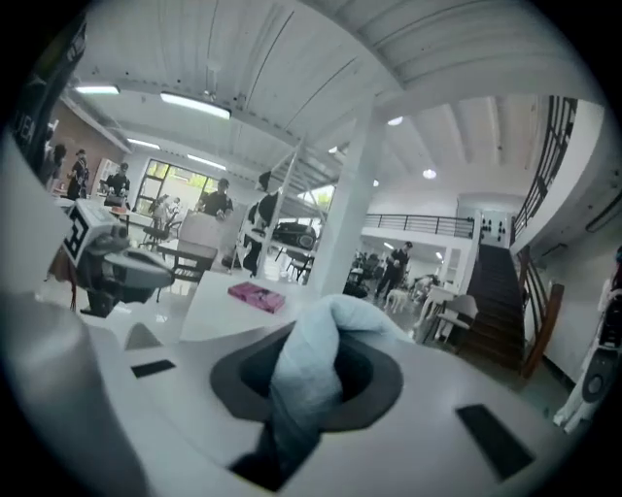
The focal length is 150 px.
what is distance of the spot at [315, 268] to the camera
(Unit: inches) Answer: 48.3in
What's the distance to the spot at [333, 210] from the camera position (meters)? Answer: 1.201m
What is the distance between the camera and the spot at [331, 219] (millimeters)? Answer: 1197mm
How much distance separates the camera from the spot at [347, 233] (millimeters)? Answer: 1138mm
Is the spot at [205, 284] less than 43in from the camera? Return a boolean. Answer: true
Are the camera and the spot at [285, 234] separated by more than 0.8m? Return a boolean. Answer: true
